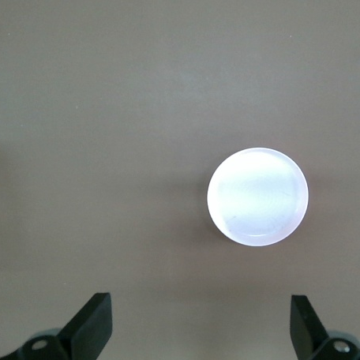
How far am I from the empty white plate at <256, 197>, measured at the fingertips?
421 millimetres
